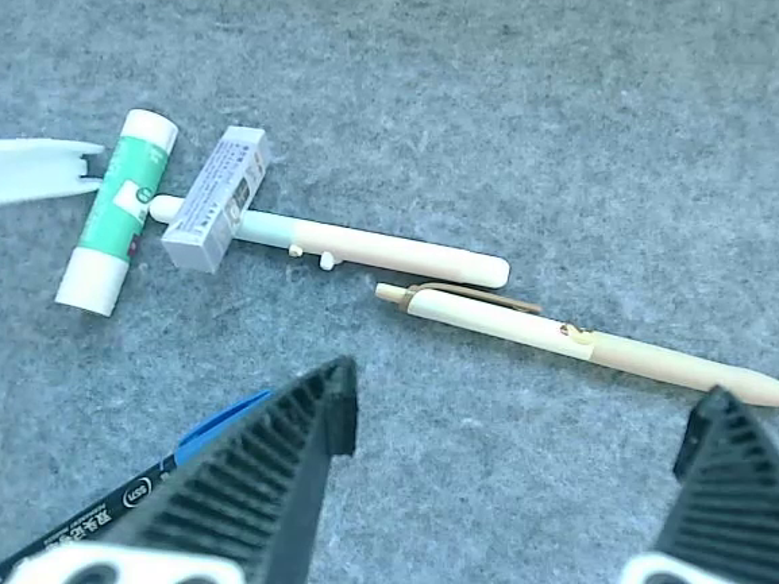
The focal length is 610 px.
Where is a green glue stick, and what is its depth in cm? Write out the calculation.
Pixel: (96, 270)
Edge pixels: (82, 307), (156, 114)
Apparent size = sqrt((156 - 82)^2 + (307 - 114)^2) = 207 px
Actual size ≈ 7.9 cm
Depth = focal length * actual size / apparent size = 610 * 7.9 / 207 = 23.3 cm
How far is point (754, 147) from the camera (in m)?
0.225
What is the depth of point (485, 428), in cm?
20.5
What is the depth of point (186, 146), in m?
0.250
